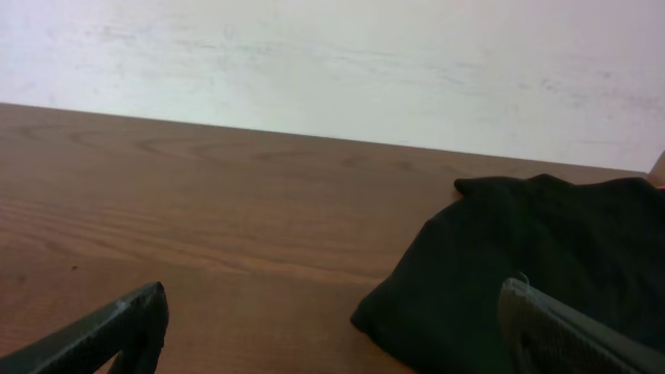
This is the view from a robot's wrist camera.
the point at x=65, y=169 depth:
0.44 m
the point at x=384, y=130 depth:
0.60 m
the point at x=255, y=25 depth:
0.53 m
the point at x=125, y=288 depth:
0.29 m
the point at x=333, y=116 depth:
0.59 m
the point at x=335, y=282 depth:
0.32 m
